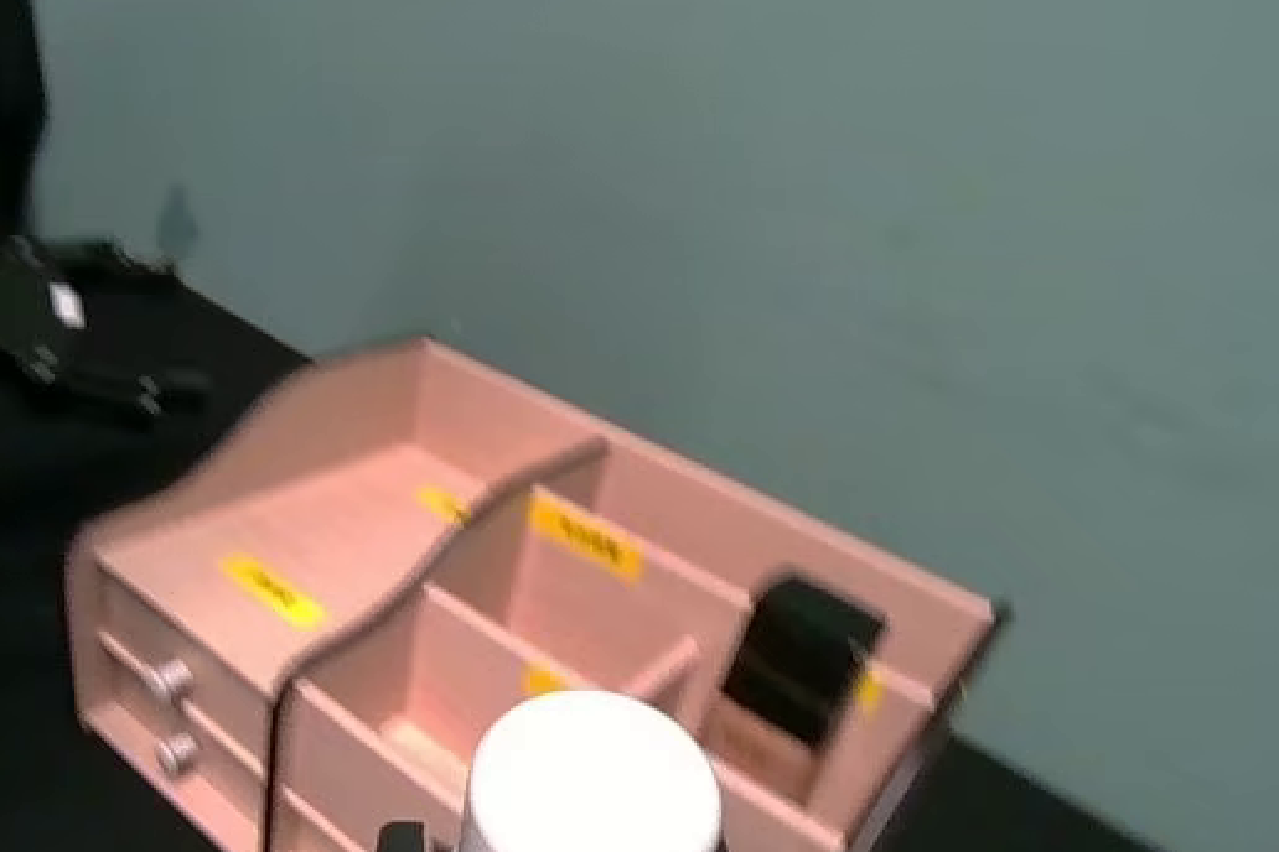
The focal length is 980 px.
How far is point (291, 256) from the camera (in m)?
0.766
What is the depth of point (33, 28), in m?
0.902
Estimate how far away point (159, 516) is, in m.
0.377
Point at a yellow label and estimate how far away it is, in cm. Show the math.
Pixel: (591, 538)
Opposite edges: (531, 508), (643, 567)
Size in pixels = √((643 − 531)² + (567 − 508)²) = 127 px
Physical size ≈ 4.9 cm
Depth = focal length × physical size / size in pixels = 980 × 4.9 / 127 = 37.8 cm
